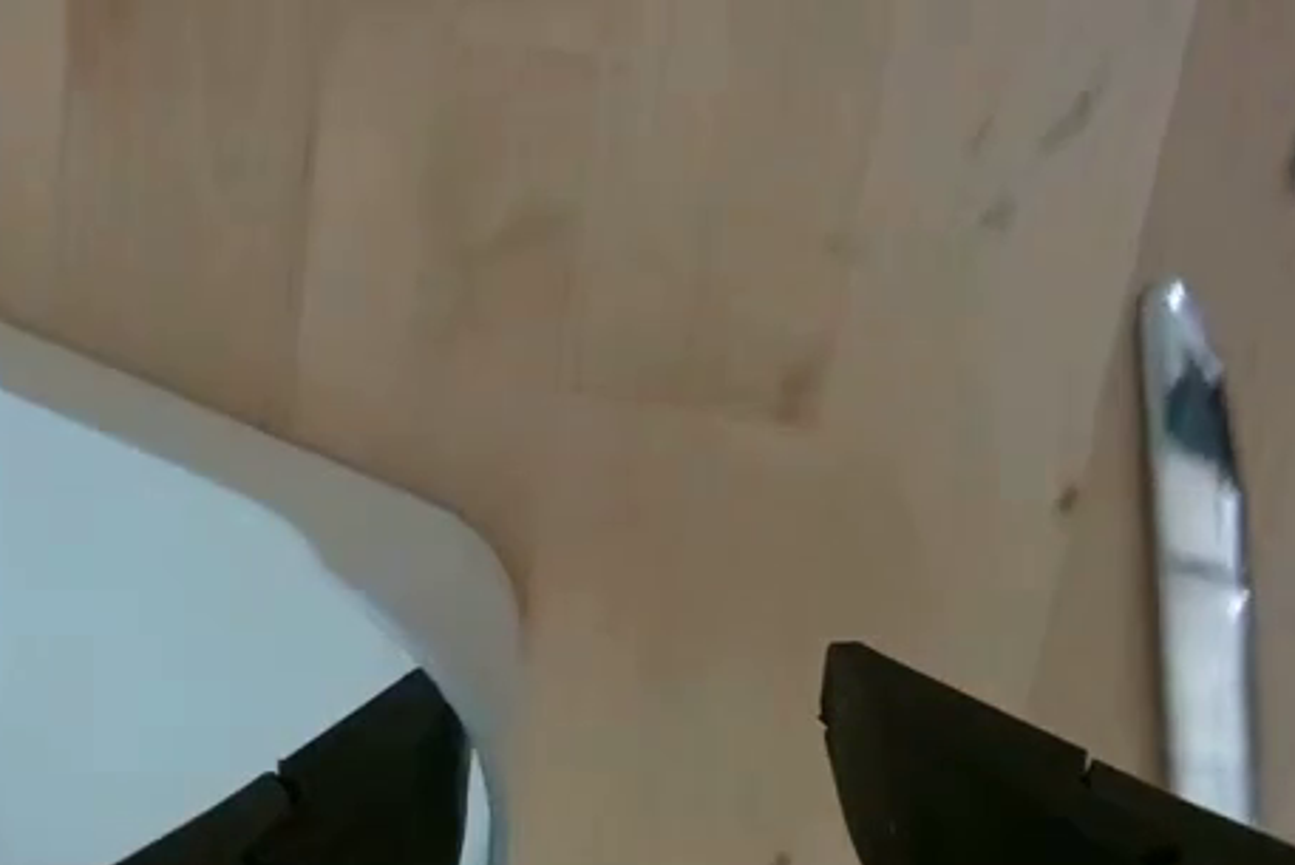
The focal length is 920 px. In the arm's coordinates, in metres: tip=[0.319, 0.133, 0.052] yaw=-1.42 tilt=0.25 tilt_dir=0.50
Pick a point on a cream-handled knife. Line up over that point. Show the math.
Cream-handled knife: at (1200, 497)
Going straight down, the gripper lands at: (639, 590)
Gap right in the picture ≈ 0.094 m
Gap up in the picture ≈ 0.017 m
Picture right, in the arm's axes = (cos(yaw), sin(yaw)) = (cos(-1.42), sin(-1.42)) = (0.150, -0.989)
Picture up, in the arm's axes = (-sin(yaw), cos(yaw)) = (0.989, 0.150)
Move = gap right × picture right + gap up × picture up = 0.094 × (0.150, -0.989) + 0.017 × (0.989, 0.150) = (0.031, -0.090) m
New position = tip + move = (0.319, 0.133) + (0.031, -0.090) = (0.350, 0.043) m
Distance to move = √(0.031² + (-0.090)²) = 0.095 m
Lined up before moving (within 0.02 m)? 0.095 ≥ 0.02, so no
